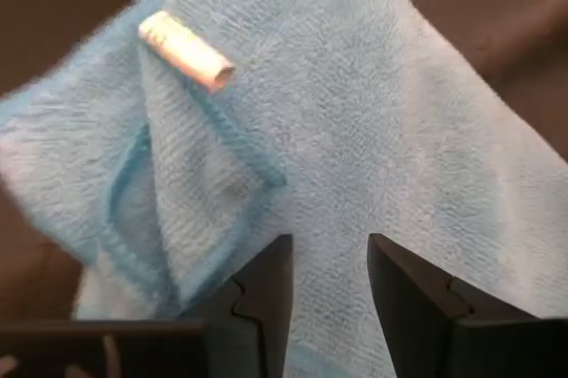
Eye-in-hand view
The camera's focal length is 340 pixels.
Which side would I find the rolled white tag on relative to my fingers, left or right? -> left
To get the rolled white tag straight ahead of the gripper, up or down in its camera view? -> up
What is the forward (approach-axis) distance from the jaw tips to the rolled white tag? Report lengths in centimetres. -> 0.5 cm
